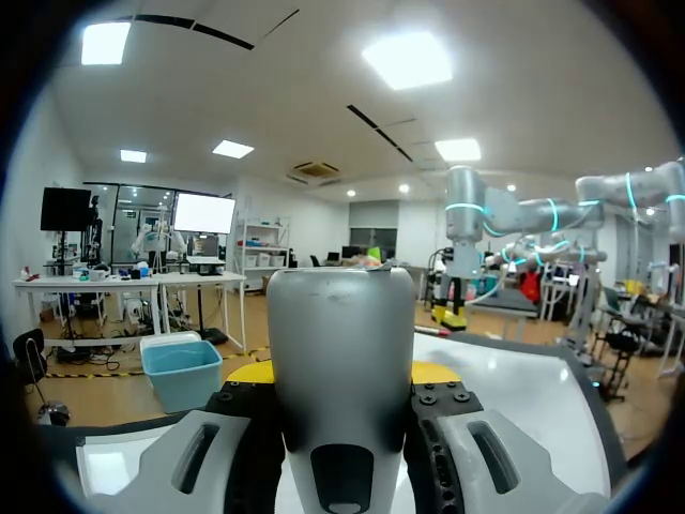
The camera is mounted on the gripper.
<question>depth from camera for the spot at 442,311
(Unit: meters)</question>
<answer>0.539 meters.</answer>
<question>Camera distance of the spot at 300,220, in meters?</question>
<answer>5.465 meters.</answer>
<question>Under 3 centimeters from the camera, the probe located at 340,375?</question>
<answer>Nope.</answer>
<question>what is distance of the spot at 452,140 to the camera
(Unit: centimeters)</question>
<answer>248.0 centimeters.</answer>
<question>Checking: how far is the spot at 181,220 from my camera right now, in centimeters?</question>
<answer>165.0 centimeters.</answer>
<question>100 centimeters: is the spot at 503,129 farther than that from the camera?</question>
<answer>Yep.</answer>
